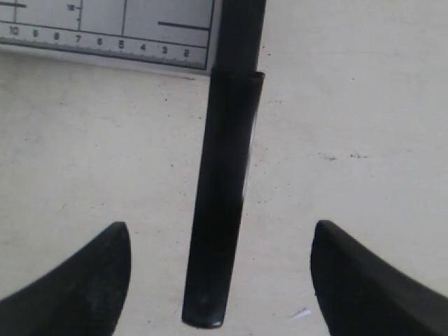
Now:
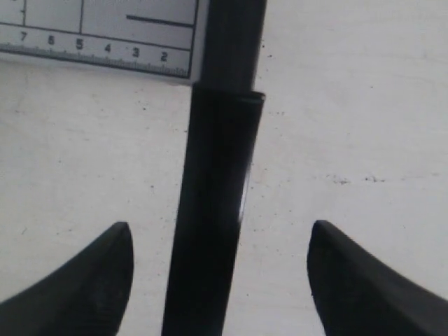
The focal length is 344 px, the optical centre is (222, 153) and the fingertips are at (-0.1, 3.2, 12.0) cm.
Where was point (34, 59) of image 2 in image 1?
[84, 56]
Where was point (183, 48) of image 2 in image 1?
[201, 46]
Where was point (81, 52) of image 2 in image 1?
[122, 50]
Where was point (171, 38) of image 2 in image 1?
[192, 38]
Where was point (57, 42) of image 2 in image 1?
[104, 43]
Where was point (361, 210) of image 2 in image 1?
[348, 183]
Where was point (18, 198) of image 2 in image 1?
[59, 177]
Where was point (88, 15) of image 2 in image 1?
[129, 22]
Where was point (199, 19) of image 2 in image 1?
[214, 22]
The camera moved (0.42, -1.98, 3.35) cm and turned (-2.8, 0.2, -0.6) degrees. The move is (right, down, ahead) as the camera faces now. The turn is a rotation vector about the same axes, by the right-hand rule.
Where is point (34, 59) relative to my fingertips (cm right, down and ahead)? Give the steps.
In image 1: (84, 56)
Lens distortion: small
Without the rotation = (84, 56) rotated by (2.8, -0.2, 0.6) degrees = (82, 36)
Disparity in x = 82 − 34 = 48 px
Pixels from centre = 82 − 222 = -140 px
Depth = (focal length × move right − pixels from centre × move ahead) / disparity = (344 × 0.42 − (-140) × 3.35) / 48 = (144.48 − (-469)) / 48 = 613.48 / 48 = 12.8 cm
Right of the camera = (x − centre x) × depth / focal length = (34 − 222) × 12.8 / 344 = -7.0 cm
Down from the camera = (y − centre y) × depth / focal length = (59 − 153) × 12.8 / 344 = -3.5 cm
Offset = (right, down, depth) − fingertips = (-7.0, -3.5, 12.8) − (-0.1, 3.2, 12.0) = (-6.9, -6.7, 0.8) cm
Would closing now pinch that exact spot? no
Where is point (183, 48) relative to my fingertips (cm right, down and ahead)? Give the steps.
In image 1: (201, 46)
Lens distortion: small
Without the rotation = (201, 46) rotated by (2.8, -0.2, 0.6) degrees = (201, 27)
Disparity in y = 27 − 48 = -21 px
Pixels from centre = 27 − 153 = -126 px
Depth = (focal length × move down − pixels from centre × move ahead) / disparity = (344 × (-1.98) − (-126) × 3.35) / (-21) = (-681.12 − (-422.1)) / (-21) = -259.02 / (-21) = 12.3 cm
Right of the camera = (x − centre x) × depth / focal length = (183 − 222) × 12.3 / 344 = -1.4 cm
Down from the camera = (y − centre y) × depth / focal length = (48 − 153) × 12.3 / 344 = -3.8 cm
Offset = (right, down, depth) − fingertips = (-1.4, -3.8, 12.3) − (-0.1, 3.2, 12.0) = (-1.3, -7.0, 0.3) cm
Would closing now pinch that exact spot? no
